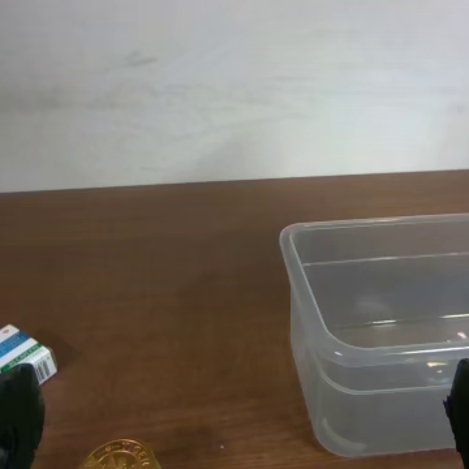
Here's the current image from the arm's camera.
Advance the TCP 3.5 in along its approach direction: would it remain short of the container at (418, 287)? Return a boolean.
True

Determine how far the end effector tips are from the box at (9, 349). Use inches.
10.7 in.

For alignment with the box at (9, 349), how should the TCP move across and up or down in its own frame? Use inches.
Left: 6.8 in, then down: 5.3 in.

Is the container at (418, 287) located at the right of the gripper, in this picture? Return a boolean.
True

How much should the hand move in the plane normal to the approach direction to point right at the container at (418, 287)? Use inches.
Right: 5.4 in, then down: 4.6 in.

